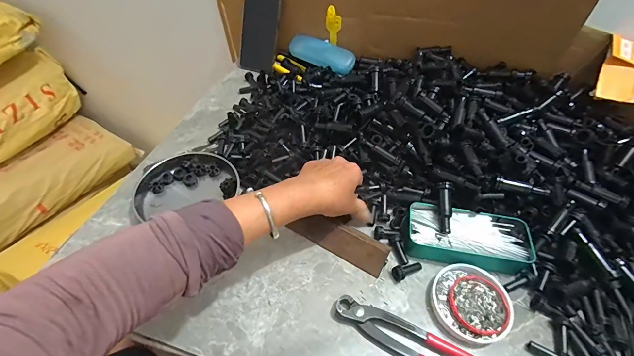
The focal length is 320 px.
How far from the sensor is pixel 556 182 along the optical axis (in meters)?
0.46

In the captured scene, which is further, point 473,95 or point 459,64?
point 459,64

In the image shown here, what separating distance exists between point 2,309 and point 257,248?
257mm

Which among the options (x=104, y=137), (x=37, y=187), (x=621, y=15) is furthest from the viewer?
(x=104, y=137)

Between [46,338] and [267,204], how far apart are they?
0.18 meters

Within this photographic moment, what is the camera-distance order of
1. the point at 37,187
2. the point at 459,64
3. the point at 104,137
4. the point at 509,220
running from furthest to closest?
1. the point at 104,137
2. the point at 37,187
3. the point at 459,64
4. the point at 509,220

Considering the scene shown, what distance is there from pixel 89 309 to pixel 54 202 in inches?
41.46

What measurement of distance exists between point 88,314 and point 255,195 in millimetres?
159

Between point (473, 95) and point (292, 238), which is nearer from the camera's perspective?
point (292, 238)

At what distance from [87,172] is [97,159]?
5.3cm

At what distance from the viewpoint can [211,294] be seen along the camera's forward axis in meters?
0.39

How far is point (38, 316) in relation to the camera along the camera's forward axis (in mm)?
201

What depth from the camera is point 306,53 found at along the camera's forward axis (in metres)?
0.70

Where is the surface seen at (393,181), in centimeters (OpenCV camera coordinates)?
(11.5, 0.5, 48.3)

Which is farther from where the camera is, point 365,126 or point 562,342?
point 365,126

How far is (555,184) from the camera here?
46.0cm

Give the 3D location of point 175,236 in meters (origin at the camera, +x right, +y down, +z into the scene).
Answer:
(-0.117, 0.049, 0.265)

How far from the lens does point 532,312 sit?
1.281ft

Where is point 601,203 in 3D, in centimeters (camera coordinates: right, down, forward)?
(39.3, 3.6, 44.4)

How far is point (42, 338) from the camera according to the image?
7.62 inches

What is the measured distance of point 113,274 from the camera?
237mm

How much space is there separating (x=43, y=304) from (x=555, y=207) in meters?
0.56

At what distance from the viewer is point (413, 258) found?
0.42 meters
